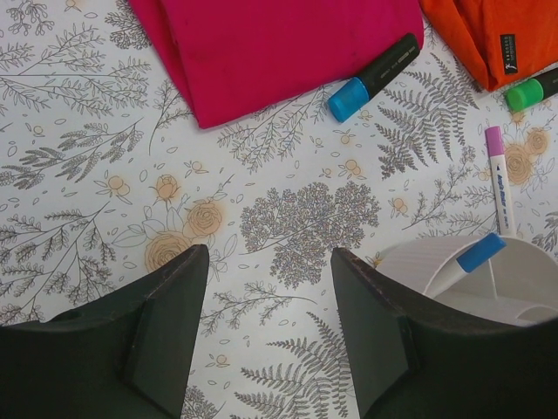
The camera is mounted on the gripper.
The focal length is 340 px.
1. Cropping steadily from the right border, which object starts losing pixels first: the green-capped marker at (531, 90) or the blue-capped black marker at (374, 77)?
a. the blue-capped black marker
b. the green-capped marker
b.
2. Excluding the object nearer the left edge of the view, which one remains, the blue-capped black marker at (374, 77) or the pink-capped white marker at (499, 178)?
a. the pink-capped white marker
b. the blue-capped black marker
a.
